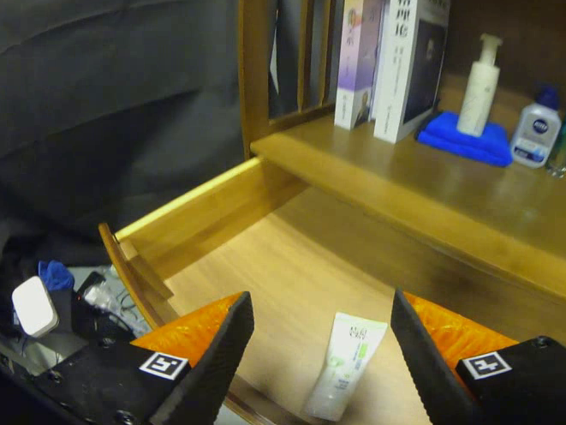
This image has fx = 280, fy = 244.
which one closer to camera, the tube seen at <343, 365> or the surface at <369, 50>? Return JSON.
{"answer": "tube seen at <343, 365>"}
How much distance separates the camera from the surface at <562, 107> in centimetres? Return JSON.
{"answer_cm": 23.1}
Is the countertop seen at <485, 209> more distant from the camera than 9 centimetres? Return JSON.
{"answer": true}
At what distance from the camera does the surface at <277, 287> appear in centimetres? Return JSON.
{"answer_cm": 32.1}
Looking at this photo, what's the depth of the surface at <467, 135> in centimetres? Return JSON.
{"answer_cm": 29.6}
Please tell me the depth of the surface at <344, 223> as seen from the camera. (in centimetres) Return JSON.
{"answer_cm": 39.4}
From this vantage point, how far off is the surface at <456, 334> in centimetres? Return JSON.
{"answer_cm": 8.8}
